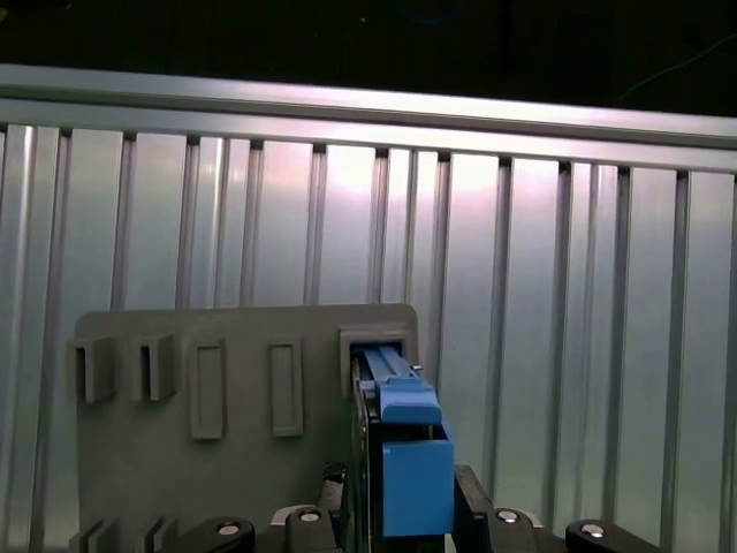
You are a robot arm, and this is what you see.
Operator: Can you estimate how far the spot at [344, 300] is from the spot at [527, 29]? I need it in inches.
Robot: 39.8 inches.
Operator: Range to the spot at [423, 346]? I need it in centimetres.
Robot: 28.7 centimetres.
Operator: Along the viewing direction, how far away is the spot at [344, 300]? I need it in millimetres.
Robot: 283 millimetres.
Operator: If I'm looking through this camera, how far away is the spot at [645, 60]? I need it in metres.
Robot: 1.042 metres.
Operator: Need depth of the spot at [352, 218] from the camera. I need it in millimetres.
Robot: 285 millimetres.
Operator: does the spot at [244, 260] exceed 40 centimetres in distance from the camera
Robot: No.
